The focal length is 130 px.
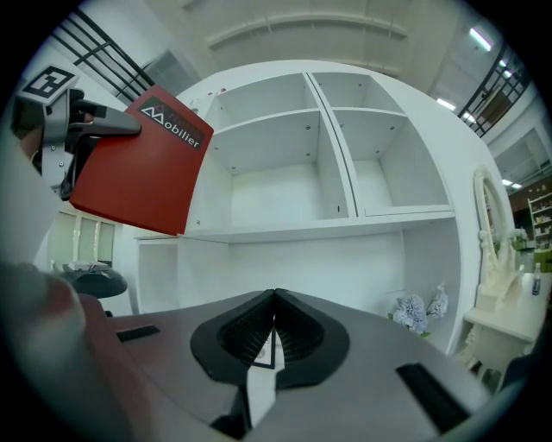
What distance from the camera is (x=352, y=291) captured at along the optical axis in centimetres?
38.7

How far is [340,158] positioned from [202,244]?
16.81 inches

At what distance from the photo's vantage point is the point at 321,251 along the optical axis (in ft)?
1.436

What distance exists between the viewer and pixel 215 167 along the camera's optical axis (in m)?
0.446

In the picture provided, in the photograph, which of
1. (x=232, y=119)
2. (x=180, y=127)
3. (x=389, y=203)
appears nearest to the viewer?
(x=180, y=127)

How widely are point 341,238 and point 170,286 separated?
72.8 centimetres

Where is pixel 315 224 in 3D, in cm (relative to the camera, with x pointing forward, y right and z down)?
(22.5, 6.9, 0.1)

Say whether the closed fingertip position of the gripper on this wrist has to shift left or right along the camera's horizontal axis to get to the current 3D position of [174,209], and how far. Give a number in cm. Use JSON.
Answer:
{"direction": "left", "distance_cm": 15.5}

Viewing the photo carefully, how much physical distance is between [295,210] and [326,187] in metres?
0.147

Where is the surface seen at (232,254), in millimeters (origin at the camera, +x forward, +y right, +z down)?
(505, -178, 124)

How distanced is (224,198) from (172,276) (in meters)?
0.427

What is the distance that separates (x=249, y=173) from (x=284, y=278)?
469mm

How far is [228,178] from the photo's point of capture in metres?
0.538

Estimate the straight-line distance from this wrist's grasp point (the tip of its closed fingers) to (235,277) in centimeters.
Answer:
44.1

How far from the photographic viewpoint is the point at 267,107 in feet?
1.666

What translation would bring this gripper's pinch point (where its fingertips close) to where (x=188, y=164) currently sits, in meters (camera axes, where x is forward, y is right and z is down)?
(0.089, -0.151, -0.159)

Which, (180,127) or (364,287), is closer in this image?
(180,127)

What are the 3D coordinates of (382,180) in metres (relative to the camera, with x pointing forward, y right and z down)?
(0.433, 0.436, -0.176)

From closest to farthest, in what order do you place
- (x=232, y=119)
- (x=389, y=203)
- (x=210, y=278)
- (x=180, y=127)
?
(x=180, y=127), (x=210, y=278), (x=389, y=203), (x=232, y=119)

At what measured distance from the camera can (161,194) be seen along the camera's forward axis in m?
0.156

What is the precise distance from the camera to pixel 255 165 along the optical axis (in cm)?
51.5

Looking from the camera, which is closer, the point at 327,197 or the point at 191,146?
the point at 191,146

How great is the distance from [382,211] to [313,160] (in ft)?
1.231

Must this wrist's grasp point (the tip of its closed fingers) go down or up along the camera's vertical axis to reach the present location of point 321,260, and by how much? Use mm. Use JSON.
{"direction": "down", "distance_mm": 75}

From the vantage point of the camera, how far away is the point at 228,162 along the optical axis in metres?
0.483

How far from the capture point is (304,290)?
0.424 meters
